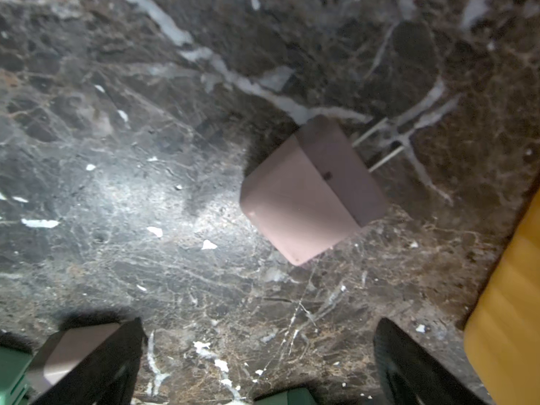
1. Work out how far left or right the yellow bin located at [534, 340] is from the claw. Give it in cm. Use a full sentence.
For the fingers to line up with the yellow bin located at [534, 340], the hand should shift 12.9 cm to the right.
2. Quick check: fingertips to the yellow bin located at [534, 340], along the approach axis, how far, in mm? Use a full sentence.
In the pointing direction, the distance still to close between the jaws and the yellow bin located at [534, 340] is 10 mm.
